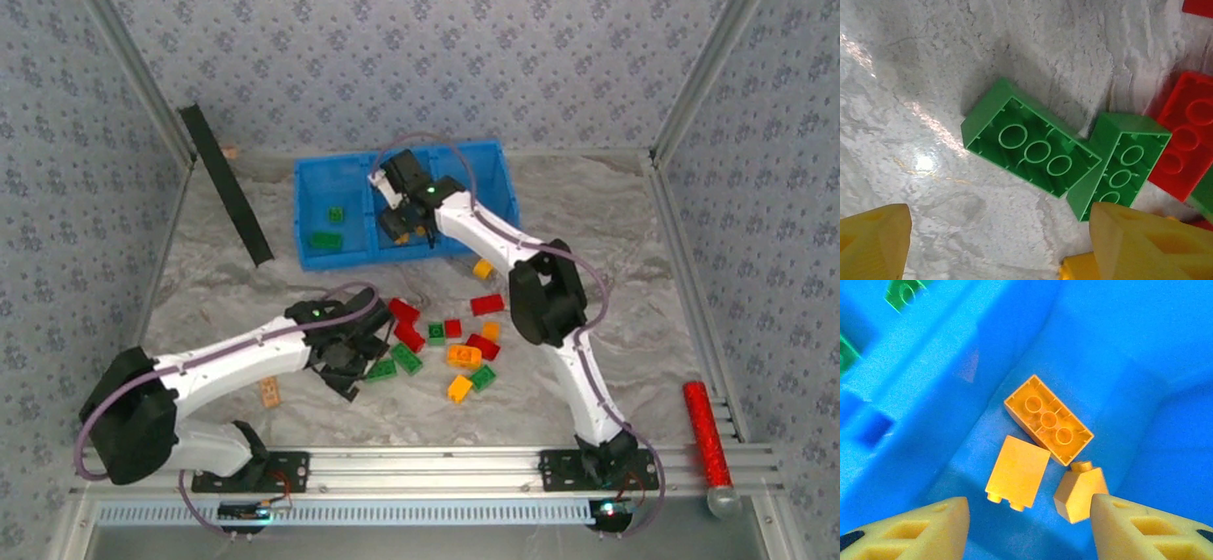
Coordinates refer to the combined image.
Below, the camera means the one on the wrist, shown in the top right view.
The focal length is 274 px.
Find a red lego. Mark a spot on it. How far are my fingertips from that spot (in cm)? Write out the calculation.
Where the fingertips would meet: at (997, 216), depth ≈ 9.3 cm
Red lego: at (1185, 134), depth ≈ 14.3 cm
Ahead = object depth - fingertip depth = 14.3 - 9.3 = 5.0 cm
Right of the fingertips ≈ 10.0 cm
Down from the fingertips ≈ -2.4 cm
Total distance = sqrt(ahead^2 + right^2 + down^2) = sqrt(5.0^2 + 10.0^2 + (-2.4)^2) = 11.4 cm
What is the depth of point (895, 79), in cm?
11.9
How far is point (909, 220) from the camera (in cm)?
9.3
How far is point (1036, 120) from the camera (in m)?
0.131
